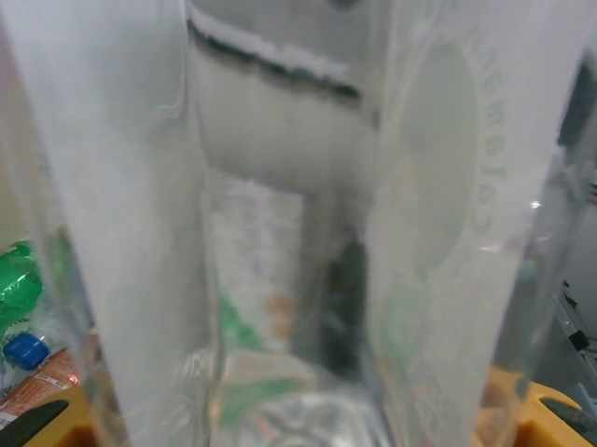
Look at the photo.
How far is the spot at pixel x=59, y=318 from the spot at pixel x=95, y=408? Give it in mm. Format: JSON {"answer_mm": 364}
Depth of the spot at pixel x=19, y=255 from the viewer? Give it in mm. Format: JSON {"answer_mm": 358}
Which is further off, the spot at pixel x=94, y=401 or the spot at pixel x=22, y=281? Format: JSON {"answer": "spot at pixel x=22, y=281"}
